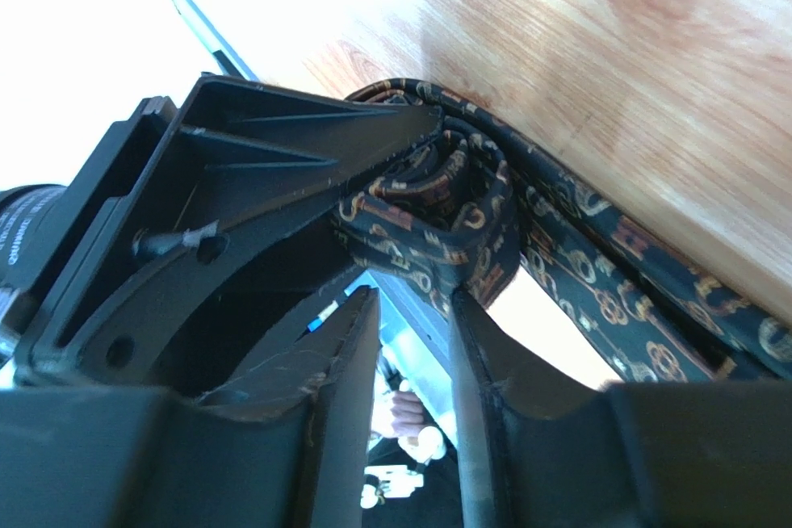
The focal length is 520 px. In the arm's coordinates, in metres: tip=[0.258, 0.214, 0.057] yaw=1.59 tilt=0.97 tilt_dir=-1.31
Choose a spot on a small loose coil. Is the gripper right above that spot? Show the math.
Small loose coil: pixel (437, 207)
Spot straight below the gripper: (428, 283)
Offset right in the image ≈ -0.017 m
Offset up in the image ≈ 0.007 m
Image right, in the arm's axes = (cos(yaw), sin(yaw)) = (cos(1.59), sin(1.59)) = (-0.019, 1.000)
Image up, in the arm's axes = (-sin(yaw), cos(yaw)) = (-1.000, -0.019)
Move = offset right × image right + offset up × image up = -0.017 × (-0.019, 1.000) + 0.007 × (-1.000, -0.019) = (-0.007, -0.017) m
New position = tip + move = (0.258, 0.214) + (-0.007, -0.017) = (0.251, 0.197) m
Distance to move = √((-0.007)² + (-0.017)²) = 0.018 m
Lined up (within 0.02 m)? 0.018 < 0.02, so yes
